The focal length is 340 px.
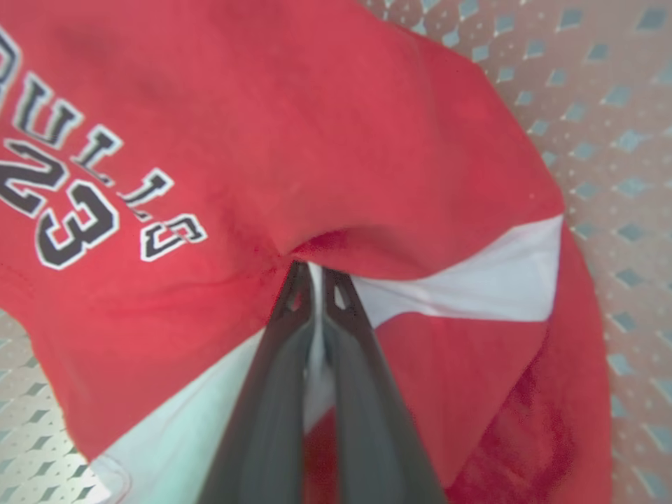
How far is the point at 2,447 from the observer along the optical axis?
0.139m

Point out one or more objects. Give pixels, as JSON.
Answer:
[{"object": "clothing", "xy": [299, 141]}]

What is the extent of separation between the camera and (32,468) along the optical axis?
15.2 cm

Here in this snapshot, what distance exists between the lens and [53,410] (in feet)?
0.537

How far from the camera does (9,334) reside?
0.464ft

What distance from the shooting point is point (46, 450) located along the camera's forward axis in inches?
6.27

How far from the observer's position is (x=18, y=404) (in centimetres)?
14.7

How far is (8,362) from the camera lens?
142 millimetres
